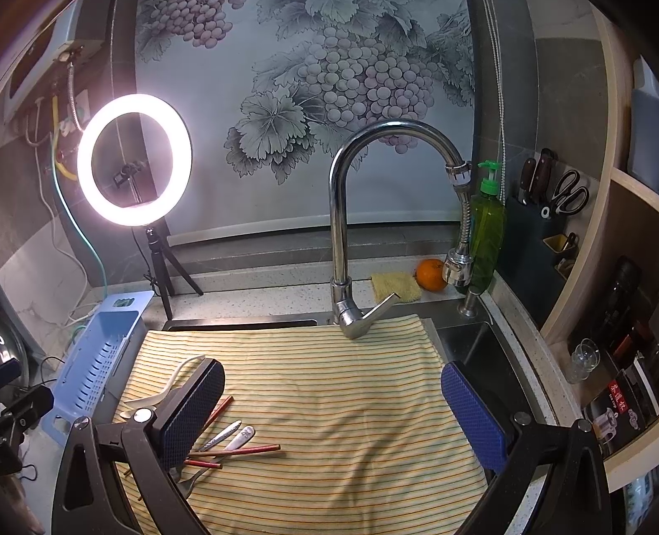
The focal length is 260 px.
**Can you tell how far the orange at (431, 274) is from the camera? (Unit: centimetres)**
50.2 cm from the camera.

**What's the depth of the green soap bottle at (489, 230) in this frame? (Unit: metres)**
About 0.415 m from the camera.

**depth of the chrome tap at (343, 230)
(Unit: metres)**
The chrome tap at (343, 230) sits about 0.358 m away.

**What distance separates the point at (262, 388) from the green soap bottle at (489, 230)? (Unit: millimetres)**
474 mm or so.

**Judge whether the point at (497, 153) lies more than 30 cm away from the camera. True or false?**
true

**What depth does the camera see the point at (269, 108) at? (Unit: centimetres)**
Roughly 43.5 cm.

